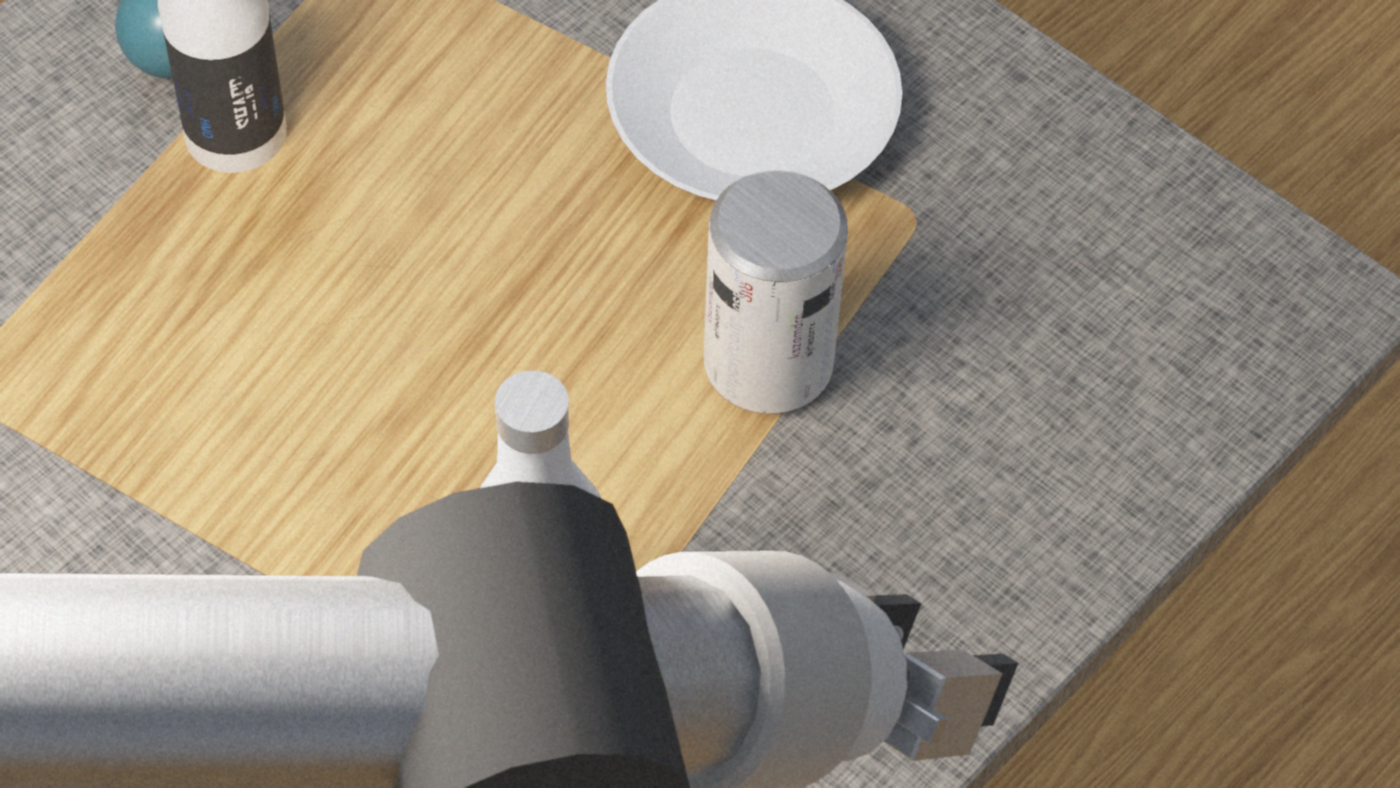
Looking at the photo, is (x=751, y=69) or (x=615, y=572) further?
(x=751, y=69)

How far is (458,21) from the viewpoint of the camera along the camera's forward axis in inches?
63.42

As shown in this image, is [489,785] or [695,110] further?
[695,110]

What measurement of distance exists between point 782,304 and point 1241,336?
26.8 centimetres

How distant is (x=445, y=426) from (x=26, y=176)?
0.276 m

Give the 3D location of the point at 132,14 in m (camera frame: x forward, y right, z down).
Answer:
(1.545, -0.300, -0.200)

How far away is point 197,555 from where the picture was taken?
1.421 meters

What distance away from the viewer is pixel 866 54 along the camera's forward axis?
5.183ft

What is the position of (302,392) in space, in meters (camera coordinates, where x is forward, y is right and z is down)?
(1.474, -0.200, -0.001)

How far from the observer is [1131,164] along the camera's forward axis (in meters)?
1.567

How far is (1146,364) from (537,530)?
0.746 m

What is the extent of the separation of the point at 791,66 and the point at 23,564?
491 millimetres

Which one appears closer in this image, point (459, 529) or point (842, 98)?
point (459, 529)

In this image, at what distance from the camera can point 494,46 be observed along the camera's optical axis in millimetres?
1602

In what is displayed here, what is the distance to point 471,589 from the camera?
2.599ft

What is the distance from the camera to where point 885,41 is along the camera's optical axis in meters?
1.577

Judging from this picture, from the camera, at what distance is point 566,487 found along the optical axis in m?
0.818

